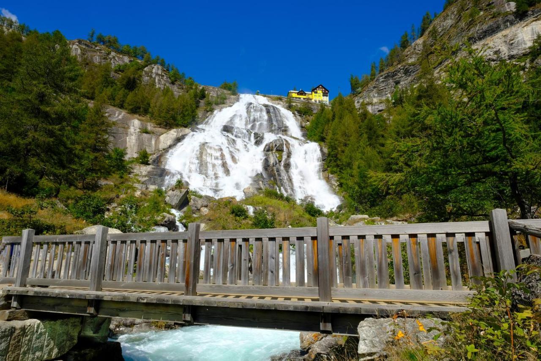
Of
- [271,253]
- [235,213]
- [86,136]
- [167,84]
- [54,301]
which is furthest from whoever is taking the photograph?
[167,84]

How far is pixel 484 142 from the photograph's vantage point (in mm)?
8891

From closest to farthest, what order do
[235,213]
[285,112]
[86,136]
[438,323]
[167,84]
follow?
[438,323] < [235,213] < [86,136] < [285,112] < [167,84]

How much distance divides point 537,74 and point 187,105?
49.4 meters

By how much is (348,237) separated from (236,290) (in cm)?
202

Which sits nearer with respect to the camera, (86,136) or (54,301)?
(54,301)

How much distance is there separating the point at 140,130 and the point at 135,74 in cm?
3137

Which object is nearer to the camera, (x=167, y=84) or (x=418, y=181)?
(x=418, y=181)

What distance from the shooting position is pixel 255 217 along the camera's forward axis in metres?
23.1

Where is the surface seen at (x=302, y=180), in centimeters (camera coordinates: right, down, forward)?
(383, -5, 3581)

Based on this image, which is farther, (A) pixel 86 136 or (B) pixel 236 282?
(A) pixel 86 136

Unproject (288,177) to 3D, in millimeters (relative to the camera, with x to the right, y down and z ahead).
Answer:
(2044, -296, 34750)

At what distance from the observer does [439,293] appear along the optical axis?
404cm

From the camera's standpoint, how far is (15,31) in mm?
50281

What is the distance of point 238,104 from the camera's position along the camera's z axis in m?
63.1

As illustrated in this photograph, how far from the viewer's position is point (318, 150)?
40.6 m

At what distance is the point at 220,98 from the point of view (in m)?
68.9

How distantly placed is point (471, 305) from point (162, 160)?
115ft

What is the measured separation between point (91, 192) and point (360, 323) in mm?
25826

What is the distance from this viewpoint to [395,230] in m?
4.38

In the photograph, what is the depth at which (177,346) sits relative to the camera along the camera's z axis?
10.2m

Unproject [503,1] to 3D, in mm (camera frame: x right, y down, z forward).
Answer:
(41815, -32055, 53594)

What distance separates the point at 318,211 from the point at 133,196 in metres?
16.1
